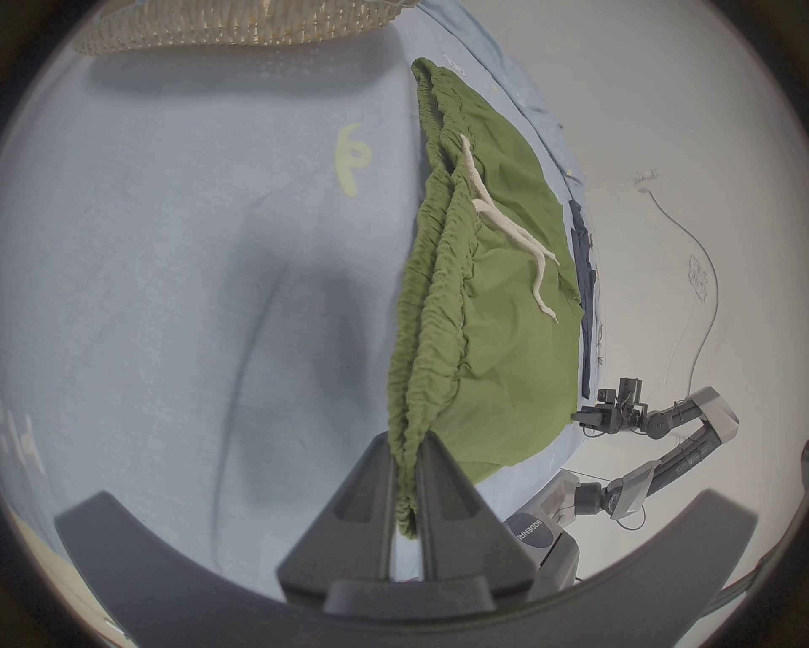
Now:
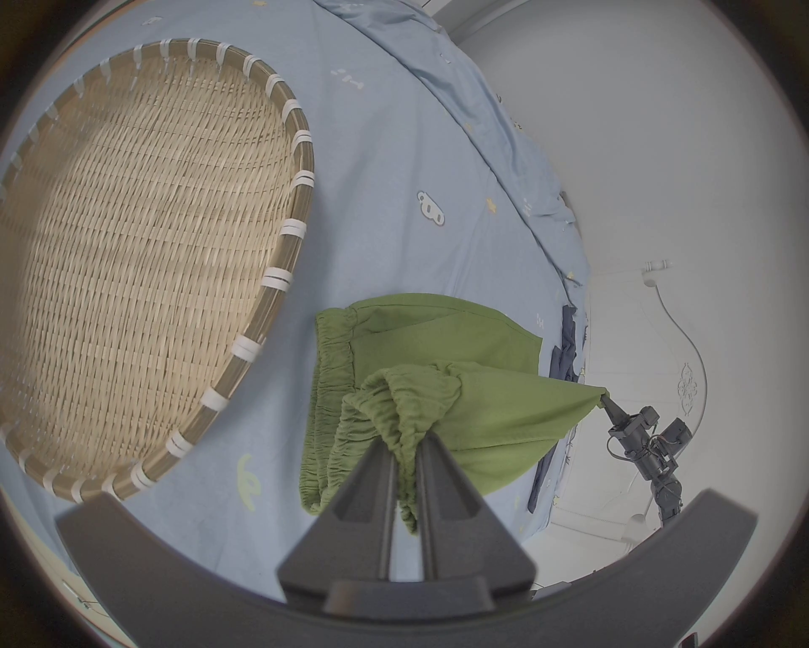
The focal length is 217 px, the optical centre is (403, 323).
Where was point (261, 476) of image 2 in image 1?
[367, 152]
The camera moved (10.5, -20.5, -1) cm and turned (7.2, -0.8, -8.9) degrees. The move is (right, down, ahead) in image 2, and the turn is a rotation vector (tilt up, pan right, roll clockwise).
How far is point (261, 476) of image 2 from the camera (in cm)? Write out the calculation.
Same point in image 1: (367, 152)
Lens distortion: too large to triangulate
Estimated depth ~ 12.7 cm
